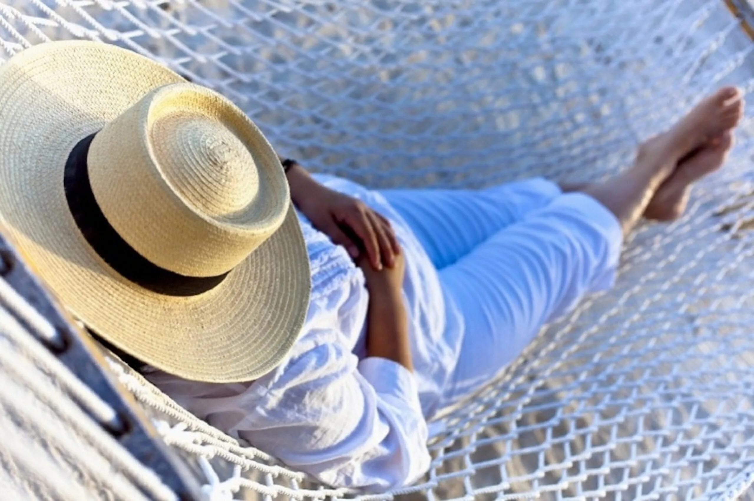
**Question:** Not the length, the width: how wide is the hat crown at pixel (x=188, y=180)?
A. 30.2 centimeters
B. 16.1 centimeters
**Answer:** B. 16.1 centimeters

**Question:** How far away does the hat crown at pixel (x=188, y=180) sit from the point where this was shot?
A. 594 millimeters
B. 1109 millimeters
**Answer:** B. 1109 millimeters

